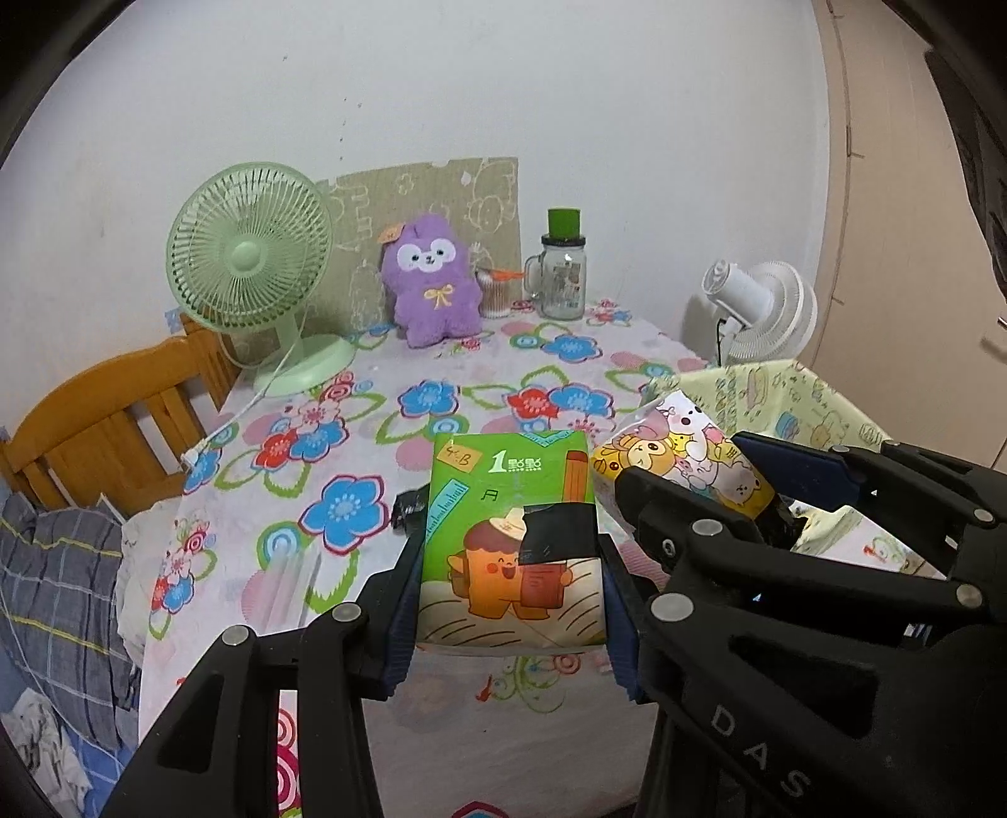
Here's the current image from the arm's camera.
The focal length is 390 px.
Euclidean the green lid at 564,219–the green fan at 250,242 (inches)	18
the green pack breadth (inches)	2
the green pack-the green lid closer to camera	green pack
